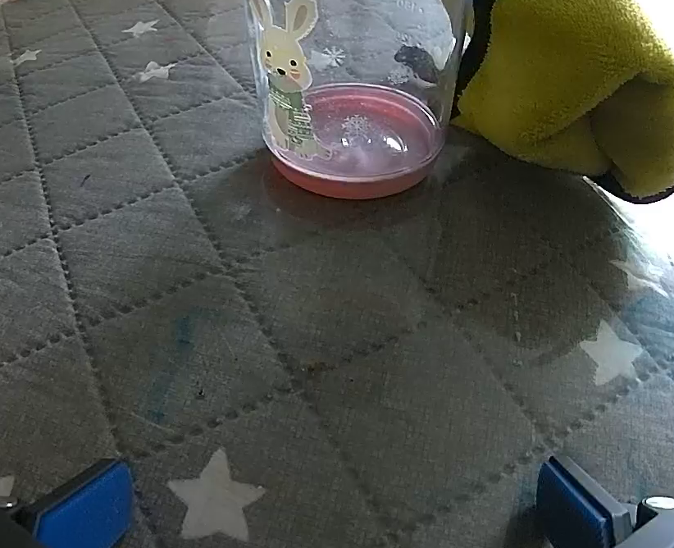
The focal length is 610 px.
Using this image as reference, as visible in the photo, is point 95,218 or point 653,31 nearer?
point 653,31

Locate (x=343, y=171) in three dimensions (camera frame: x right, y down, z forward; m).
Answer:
(0.002, -0.035, 0.210)

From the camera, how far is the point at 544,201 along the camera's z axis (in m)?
0.226

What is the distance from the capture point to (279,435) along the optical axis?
15.5 centimetres

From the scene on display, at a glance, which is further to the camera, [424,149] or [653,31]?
[424,149]

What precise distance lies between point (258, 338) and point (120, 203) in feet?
0.288

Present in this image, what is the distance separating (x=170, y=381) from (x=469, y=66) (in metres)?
0.152

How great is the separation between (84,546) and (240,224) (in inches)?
5.11

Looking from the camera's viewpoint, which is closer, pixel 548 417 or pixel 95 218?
pixel 548 417

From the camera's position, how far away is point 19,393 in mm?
161

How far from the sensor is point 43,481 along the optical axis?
14.2 centimetres

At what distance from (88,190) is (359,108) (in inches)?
4.46

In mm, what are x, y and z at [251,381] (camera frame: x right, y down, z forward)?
(-24, 29, 167)

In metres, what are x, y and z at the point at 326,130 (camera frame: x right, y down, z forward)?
(-0.003, -0.047, 0.197)

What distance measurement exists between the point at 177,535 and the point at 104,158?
0.168 metres

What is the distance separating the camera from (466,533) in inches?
5.30

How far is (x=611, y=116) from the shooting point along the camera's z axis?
18.6cm

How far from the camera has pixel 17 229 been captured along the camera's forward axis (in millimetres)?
213

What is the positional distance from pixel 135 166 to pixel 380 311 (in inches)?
4.82

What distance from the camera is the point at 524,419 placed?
0.158 meters

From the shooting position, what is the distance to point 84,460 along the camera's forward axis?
0.147m
